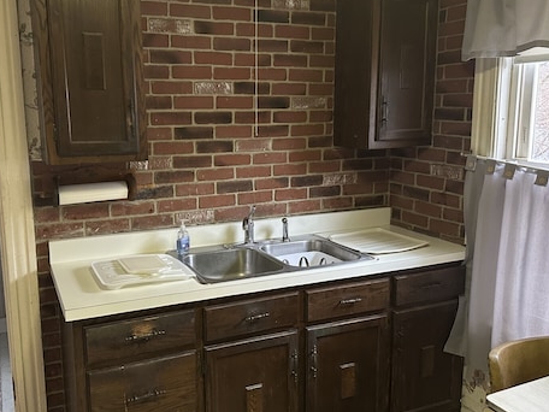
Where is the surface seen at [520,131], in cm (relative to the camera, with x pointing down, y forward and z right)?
(-31, 239, 103)

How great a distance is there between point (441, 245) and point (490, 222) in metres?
0.29

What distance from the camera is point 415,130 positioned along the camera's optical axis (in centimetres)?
265

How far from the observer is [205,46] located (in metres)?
2.44

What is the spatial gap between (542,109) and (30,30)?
2.09 meters

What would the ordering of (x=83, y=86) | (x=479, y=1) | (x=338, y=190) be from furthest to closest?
(x=338, y=190), (x=479, y=1), (x=83, y=86)

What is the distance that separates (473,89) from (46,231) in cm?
195

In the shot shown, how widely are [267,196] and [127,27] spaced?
1.07m

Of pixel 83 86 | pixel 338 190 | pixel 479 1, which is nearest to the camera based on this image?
pixel 83 86

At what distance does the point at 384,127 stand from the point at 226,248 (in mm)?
914

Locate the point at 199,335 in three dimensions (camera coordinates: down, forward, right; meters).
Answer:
(0.48, 2.03, -0.28)

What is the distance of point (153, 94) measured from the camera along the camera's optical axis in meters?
2.37

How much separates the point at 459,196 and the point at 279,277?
1.00 meters

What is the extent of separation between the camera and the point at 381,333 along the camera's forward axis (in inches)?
95.3

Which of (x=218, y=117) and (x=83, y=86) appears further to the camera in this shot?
(x=218, y=117)

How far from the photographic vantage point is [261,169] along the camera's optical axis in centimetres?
268

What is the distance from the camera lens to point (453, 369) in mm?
2650

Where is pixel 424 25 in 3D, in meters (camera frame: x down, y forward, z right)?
(-0.82, 2.56, 0.68)

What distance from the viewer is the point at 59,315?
7.57 feet

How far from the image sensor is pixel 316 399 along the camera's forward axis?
7.60ft

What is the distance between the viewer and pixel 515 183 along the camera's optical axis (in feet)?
7.52
